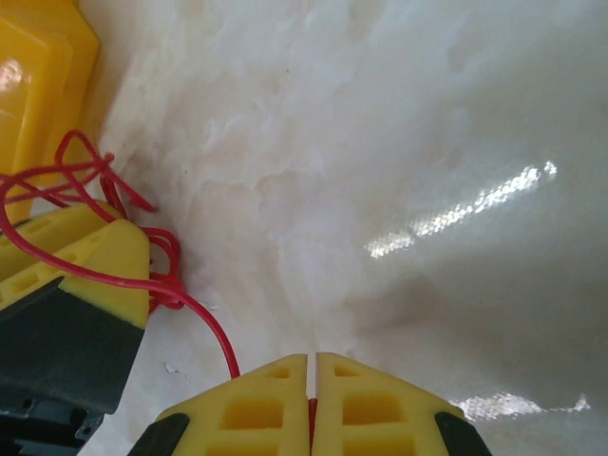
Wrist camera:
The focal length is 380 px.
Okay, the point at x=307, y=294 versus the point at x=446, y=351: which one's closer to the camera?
point at x=446, y=351
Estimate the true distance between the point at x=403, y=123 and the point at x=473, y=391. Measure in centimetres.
7.3
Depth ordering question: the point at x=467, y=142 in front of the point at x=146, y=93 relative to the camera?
yes
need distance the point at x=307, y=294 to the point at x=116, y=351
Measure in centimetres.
7.3
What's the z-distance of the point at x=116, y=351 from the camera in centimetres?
13.4
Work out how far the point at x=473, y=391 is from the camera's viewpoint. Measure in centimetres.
9.7
